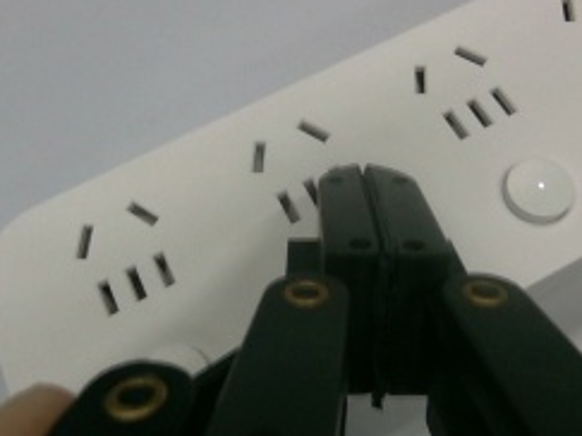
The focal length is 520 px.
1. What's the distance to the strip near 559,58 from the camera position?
approx. 0.124 meters
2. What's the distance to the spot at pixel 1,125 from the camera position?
approx. 0.173 meters
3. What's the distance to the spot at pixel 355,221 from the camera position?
approx. 0.089 meters
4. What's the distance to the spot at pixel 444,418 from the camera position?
approx. 0.077 meters
